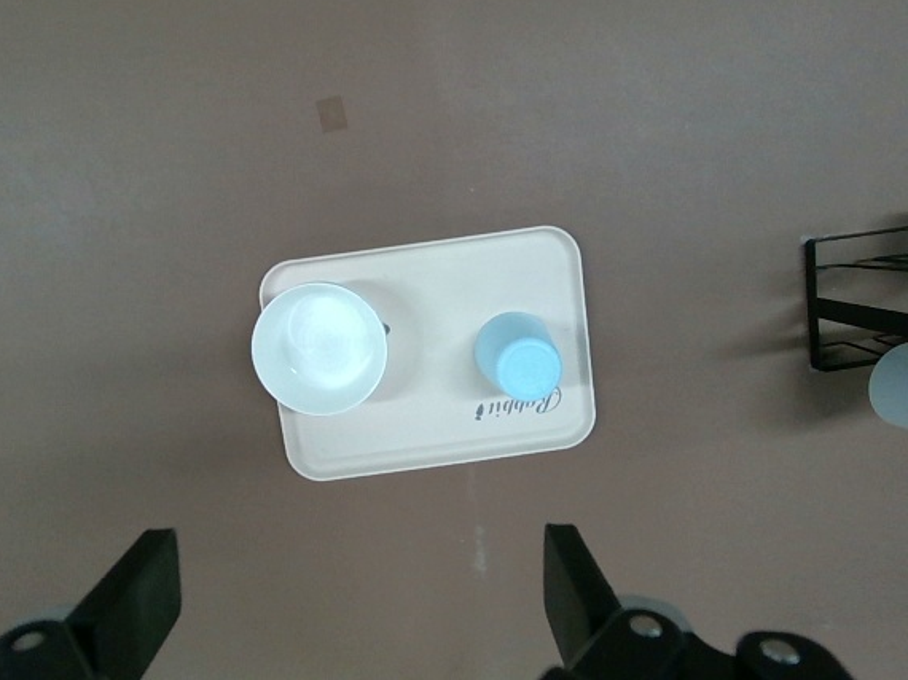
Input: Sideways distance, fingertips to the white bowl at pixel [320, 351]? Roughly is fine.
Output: I need to move sideways to line up with the white bowl, and the move is 7 centimetres left.
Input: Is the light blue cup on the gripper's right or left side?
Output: Relative to my fingers, the light blue cup is on my right.
